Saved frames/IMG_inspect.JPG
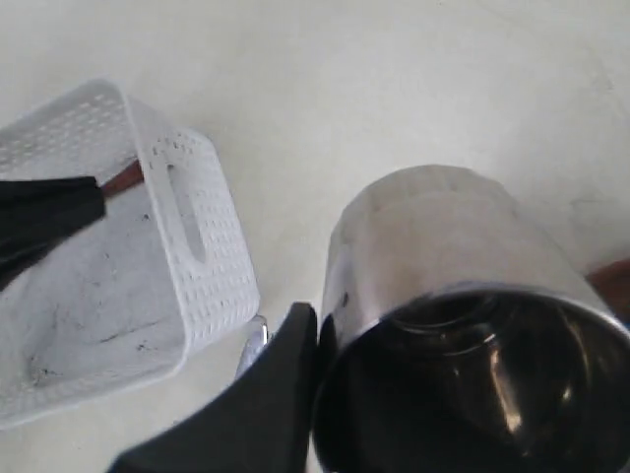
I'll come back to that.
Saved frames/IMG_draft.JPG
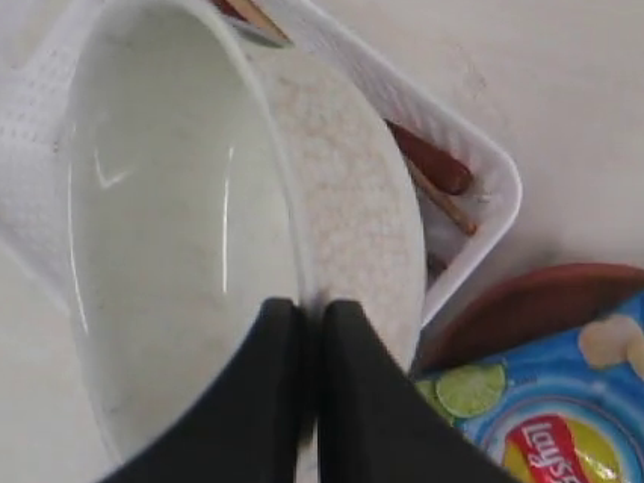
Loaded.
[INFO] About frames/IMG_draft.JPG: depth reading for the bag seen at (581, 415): 10.2 inches
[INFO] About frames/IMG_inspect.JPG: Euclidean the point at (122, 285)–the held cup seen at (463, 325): 10.0 inches
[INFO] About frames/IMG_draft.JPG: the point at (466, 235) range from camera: 12.9 inches
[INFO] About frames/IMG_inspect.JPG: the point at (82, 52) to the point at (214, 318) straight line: 9.1 inches
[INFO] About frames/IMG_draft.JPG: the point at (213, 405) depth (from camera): 3.3 inches
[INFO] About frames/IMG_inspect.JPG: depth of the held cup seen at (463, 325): 5.4 inches
